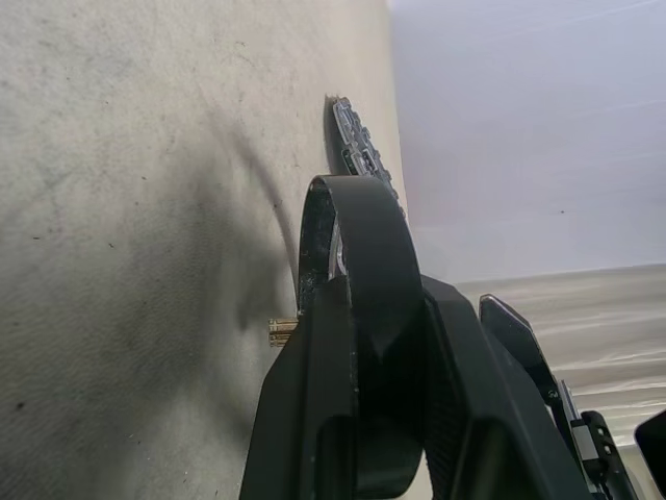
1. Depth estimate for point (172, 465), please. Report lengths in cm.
Maybe 7.7 cm.
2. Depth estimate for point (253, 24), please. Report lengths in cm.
Maybe 14.4 cm.
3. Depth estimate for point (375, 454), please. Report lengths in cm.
Maybe 7.2 cm.
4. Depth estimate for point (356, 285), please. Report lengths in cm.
Maybe 7.3 cm.
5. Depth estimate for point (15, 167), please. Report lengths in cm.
Maybe 5.6 cm.
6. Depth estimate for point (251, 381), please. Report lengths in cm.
Maybe 11.1 cm.
